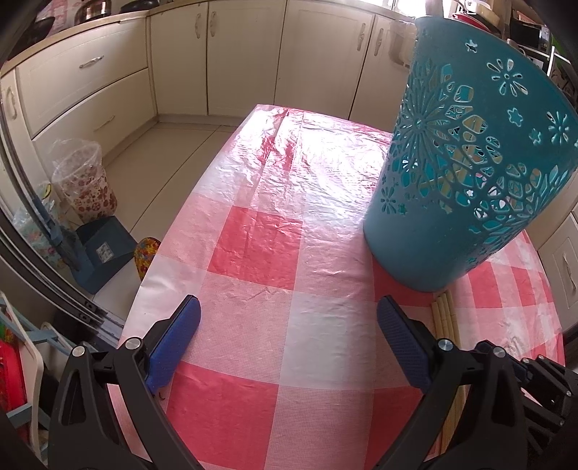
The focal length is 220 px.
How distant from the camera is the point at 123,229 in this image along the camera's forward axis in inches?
24.33

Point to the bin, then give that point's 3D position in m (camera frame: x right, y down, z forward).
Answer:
[466,174], at (0.079, -0.027, 0.072)

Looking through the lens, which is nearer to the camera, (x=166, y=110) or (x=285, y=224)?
(x=285, y=224)

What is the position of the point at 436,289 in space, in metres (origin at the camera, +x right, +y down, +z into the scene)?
(0.113, 0.041, 0.138)

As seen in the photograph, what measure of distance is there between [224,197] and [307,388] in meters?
0.143

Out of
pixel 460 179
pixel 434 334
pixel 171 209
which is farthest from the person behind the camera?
pixel 171 209

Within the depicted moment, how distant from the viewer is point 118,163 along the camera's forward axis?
2.787 ft

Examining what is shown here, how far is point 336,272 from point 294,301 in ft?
0.118

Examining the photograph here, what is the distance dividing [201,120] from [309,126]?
1.087 m

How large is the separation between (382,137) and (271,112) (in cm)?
16.5

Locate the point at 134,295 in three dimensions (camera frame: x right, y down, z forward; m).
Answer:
(-0.435, 0.172, 0.509)

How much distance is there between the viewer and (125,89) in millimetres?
710

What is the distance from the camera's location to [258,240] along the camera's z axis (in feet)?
0.493

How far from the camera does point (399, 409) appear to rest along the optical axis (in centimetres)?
8.9

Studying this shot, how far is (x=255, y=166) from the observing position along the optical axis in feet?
0.644

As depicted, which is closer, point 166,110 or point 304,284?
point 304,284

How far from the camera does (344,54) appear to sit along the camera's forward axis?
697 mm

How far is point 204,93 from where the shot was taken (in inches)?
37.09
